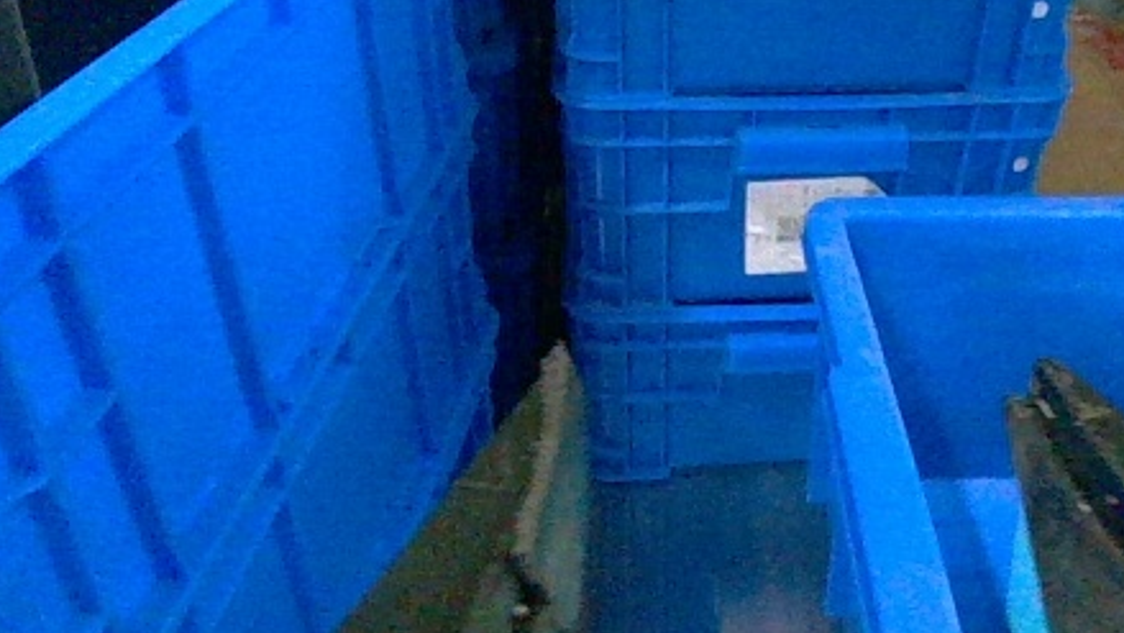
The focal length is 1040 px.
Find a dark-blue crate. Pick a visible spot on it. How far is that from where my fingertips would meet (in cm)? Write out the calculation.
Where the fingertips would meet: at (796, 410), depth ~ 10.0 cm
Dark-blue crate: at (692, 190), depth ~ 63.2 cm
Ahead = object depth - fingertip depth = 63.2 - 10.0 = 53.2 cm
Right of the fingertips ~ -1.7 cm
Down from the fingertips ~ -1.4 cm
Straight-line distance = sqrt(ahead**2 + right**2 + down**2) = sqrt(53.2**2 + (-1.7)**2 + (-1.4)**2) = 53.2 cm
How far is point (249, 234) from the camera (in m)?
0.34
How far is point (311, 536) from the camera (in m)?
0.40
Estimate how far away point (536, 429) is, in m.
0.09
